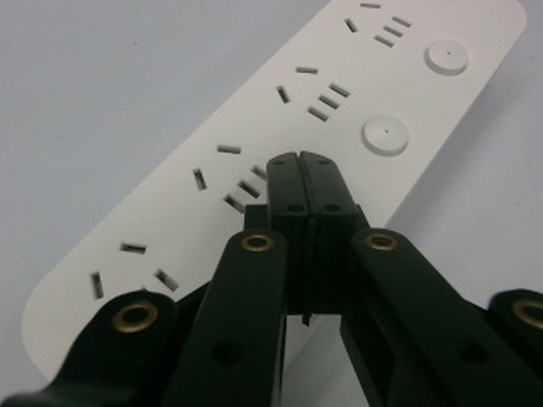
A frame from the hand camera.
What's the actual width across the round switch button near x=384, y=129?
0.015 m
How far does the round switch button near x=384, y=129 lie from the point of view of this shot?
0.123 m
